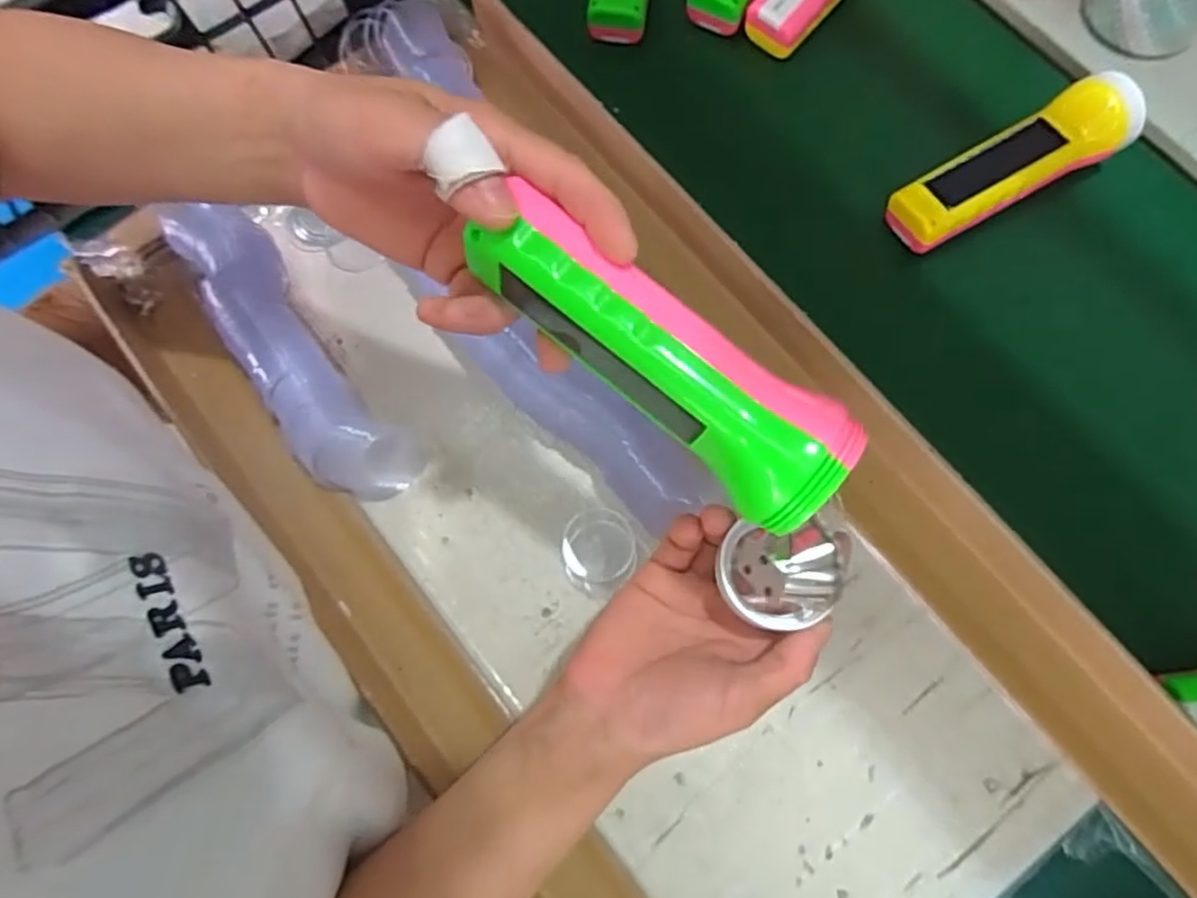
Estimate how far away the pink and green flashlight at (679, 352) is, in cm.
24.4
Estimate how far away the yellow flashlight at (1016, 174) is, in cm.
45.5
